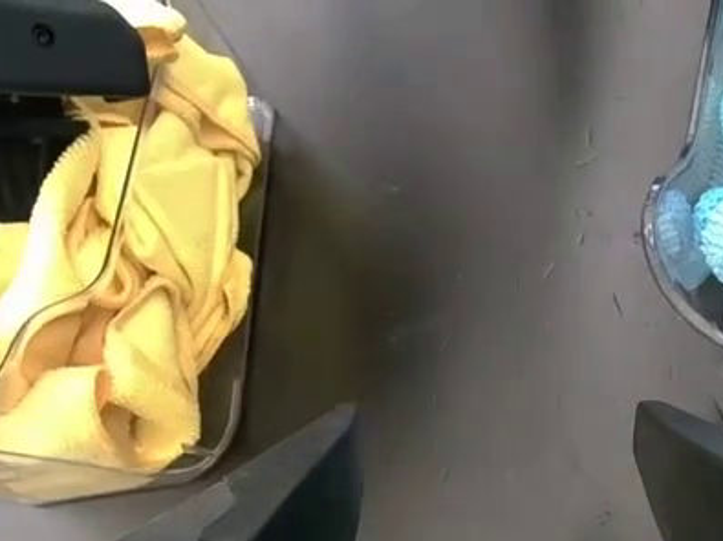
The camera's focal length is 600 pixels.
For the fingers to line up with the yellow towel at <57, 331>, the hand should shift 132 millimeters left.
The forward offset of the yellow towel at <57, 331> from the gripper's fingertips along the approach axis is 79 millimeters.
